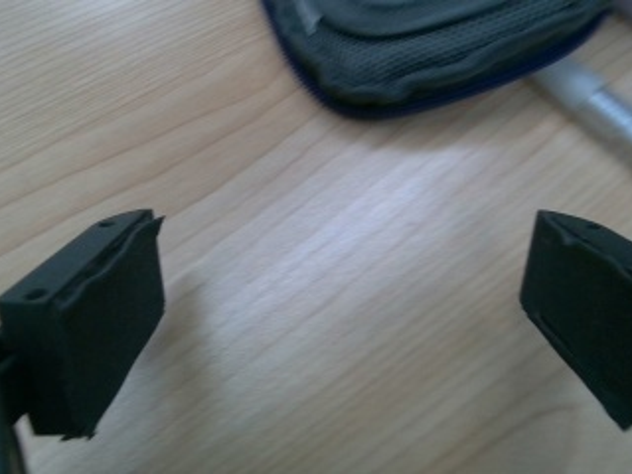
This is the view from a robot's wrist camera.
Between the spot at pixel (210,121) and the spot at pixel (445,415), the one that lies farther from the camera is the spot at pixel (210,121).
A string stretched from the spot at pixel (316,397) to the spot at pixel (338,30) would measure 10.5 centimetres.
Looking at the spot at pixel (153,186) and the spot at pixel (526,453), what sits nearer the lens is the spot at pixel (526,453).
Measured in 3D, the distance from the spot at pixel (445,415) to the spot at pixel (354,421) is 2.2 centimetres.
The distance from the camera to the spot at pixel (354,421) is 10.1 centimetres.
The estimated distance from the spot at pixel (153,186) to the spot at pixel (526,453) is 11.8 centimetres.
